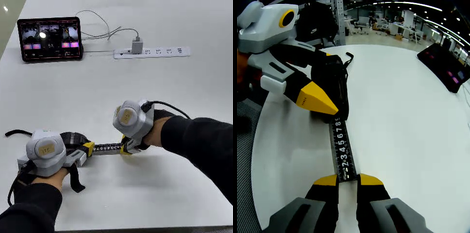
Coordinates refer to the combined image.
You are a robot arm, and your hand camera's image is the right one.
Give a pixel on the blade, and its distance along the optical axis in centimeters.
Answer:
[341, 146], 12.0 centimeters

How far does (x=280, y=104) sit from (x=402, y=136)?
0.260 meters

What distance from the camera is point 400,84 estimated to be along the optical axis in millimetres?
214

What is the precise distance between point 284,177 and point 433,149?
0.257 m

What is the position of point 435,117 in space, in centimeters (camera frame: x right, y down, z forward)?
(17.5, -0.1, 16.9)

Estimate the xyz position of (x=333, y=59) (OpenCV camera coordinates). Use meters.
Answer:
(-0.029, -0.086, 0.137)

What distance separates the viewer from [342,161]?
0.362 ft

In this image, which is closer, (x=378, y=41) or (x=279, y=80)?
(x=279, y=80)

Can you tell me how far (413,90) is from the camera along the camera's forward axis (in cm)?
20.6

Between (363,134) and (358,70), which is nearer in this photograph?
(363,134)

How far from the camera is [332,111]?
128 millimetres

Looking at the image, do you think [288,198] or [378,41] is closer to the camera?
[288,198]

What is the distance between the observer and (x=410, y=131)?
15.3 cm

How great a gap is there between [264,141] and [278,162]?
6.4 cm

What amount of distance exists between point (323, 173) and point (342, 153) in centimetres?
4.7

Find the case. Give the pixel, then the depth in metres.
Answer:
(333, 87), 0.131 metres

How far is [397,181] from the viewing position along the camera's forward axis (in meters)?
0.113

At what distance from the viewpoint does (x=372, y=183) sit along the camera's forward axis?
7.8 cm

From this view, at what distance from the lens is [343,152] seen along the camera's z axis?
0.380 feet
